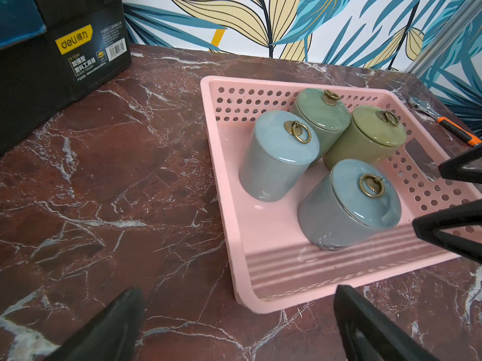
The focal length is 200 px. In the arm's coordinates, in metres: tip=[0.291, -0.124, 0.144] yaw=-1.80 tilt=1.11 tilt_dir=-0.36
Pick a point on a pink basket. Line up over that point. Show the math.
Pink basket: pixel (285, 273)
Spot straight below the gripper: (205, 315)
Gap right in the picture ~ 0.089 m
Gap up in the picture ~ 0.039 m
Picture right, in the arm's axes = (cos(yaw), sin(yaw)) = (cos(-1.80), sin(-1.80)) = (-0.227, -0.974)
Picture up, in the arm's axes = (-sin(yaw), cos(yaw)) = (0.974, -0.227)
Move = gap right * picture right + gap up * picture up = 0.089 * (-0.227, -0.974) + 0.039 * (0.974, -0.227) = (0.018, -0.096) m
New position = tip + move = (0.291, -0.124) + (0.018, -0.096) = (0.309, -0.220) m
Distance to move = sqrt(0.018**2 + (-0.096)**2) = 0.098 m
Lined up before moving (within 0.02 m)? 0.098 >= 0.02, so no
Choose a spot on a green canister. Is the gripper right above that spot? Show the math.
Green canister: pixel (320, 107)
Spot straight below the gripper: (205, 315)
Gap right in the picture ~ 0.119 m
Gap up in the picture ~ 0.214 m
Picture right, in the arm's axes = (cos(yaw), sin(yaw)) = (cos(-1.80), sin(-1.80)) = (-0.227, -0.974)
Picture up, in the arm's axes = (-sin(yaw), cos(yaw)) = (0.974, -0.227)
Move = gap right * picture right + gap up * picture up = 0.119 * (-0.227, -0.974) + 0.214 * (0.974, -0.227) = (0.181, -0.164) m
New position = tip + move = (0.291, -0.124) + (0.181, -0.164) = (0.472, -0.288) m
Distance to move = sqrt(0.181**2 + (-0.164)**2) = 0.244 m
Lined up (within 0.02 m)? 0.244 >= 0.02, so no
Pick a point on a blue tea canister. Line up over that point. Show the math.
Blue tea canister: pixel (283, 148)
Spot straight below the gripper: (205, 315)
Gap right in the picture ~ 0.059 m
Gap up in the picture ~ 0.136 m
Picture right, in the arm's axes = (cos(yaw), sin(yaw)) = (cos(-1.80), sin(-1.80)) = (-0.227, -0.974)
Picture up, in the arm's axes = (-sin(yaw), cos(yaw)) = (0.974, -0.227)
Move = gap right * picture right + gap up * picture up = 0.059 * (-0.227, -0.974) + 0.136 * (0.974, -0.227) = (0.119, -0.088) m
New position = tip + move = (0.291, -0.124) + (0.119, -0.088) = (0.410, -0.212) m
Distance to move = sqrt(0.119**2 + (-0.088)**2) = 0.148 m
Lined up before moving (within 0.02 m)? 0.148 >= 0.02, so no
